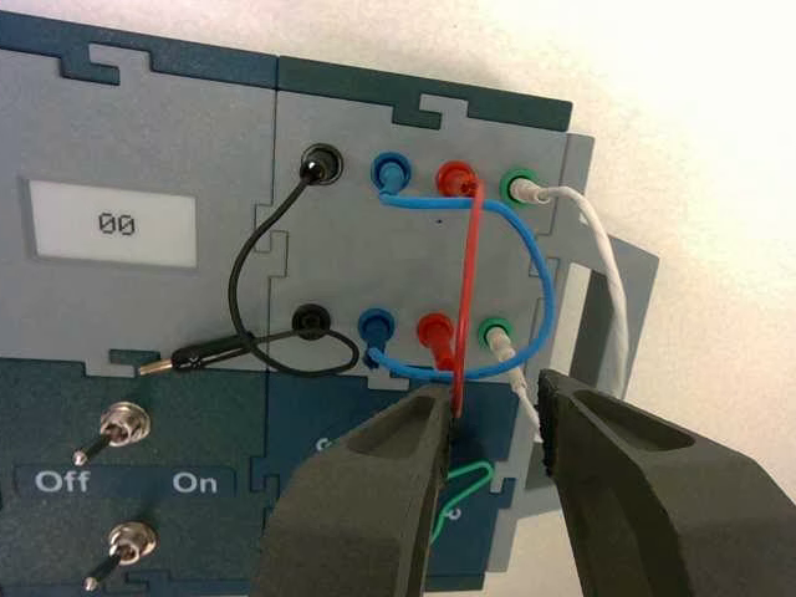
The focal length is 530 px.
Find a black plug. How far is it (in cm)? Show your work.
Location: (320, 161)
Opposite edges: (301, 164), (342, 164)
Size in pixels = 342 - 301 = 41 px
Physical size ≈ 1.3 cm
Distance = focal length × physical size / size in pixels = 530 × 1.3 / 41 = 16.8 cm
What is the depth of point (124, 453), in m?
0.20
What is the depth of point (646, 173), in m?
0.29
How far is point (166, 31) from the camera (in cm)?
23.3
